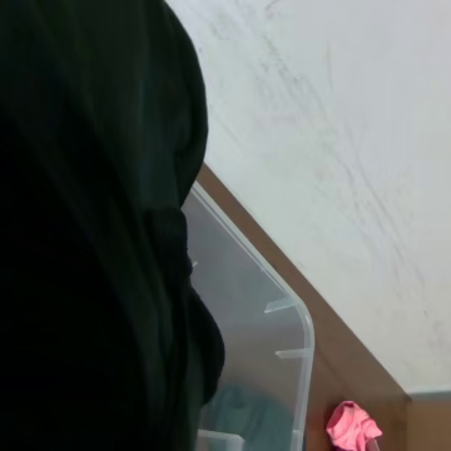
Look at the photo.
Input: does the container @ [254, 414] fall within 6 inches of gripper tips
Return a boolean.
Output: False
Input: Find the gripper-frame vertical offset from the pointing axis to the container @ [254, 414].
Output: Down: 6.1 inches
